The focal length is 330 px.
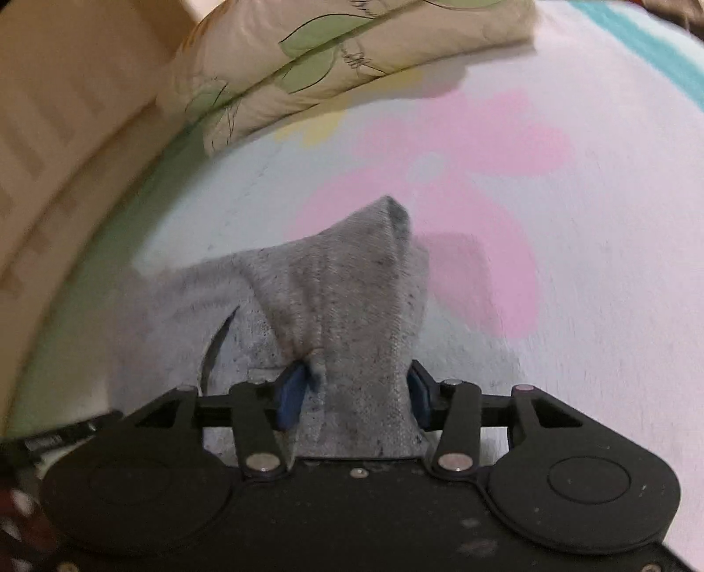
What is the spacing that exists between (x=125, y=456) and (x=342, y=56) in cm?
61.3

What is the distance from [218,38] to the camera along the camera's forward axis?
1.383ft

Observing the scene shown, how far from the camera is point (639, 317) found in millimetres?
147

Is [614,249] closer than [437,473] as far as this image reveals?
No

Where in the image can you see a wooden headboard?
[53,145]

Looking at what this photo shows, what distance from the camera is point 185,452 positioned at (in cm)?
5.6

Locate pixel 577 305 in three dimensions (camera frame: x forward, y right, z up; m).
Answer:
(0.174, 0.136, -0.007)

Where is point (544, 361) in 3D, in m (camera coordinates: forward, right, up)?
(0.164, 0.106, -0.039)

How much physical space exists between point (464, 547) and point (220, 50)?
67.9cm

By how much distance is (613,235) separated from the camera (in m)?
0.188

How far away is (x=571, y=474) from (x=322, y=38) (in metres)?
0.604

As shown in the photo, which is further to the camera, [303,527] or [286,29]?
[286,29]

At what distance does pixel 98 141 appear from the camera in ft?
1.954

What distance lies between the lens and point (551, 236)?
0.213 m

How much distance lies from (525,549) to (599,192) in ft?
0.926

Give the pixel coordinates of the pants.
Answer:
[352,299]

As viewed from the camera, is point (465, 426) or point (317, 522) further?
point (465, 426)

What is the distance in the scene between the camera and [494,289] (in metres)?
0.206

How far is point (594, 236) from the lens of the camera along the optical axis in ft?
0.643
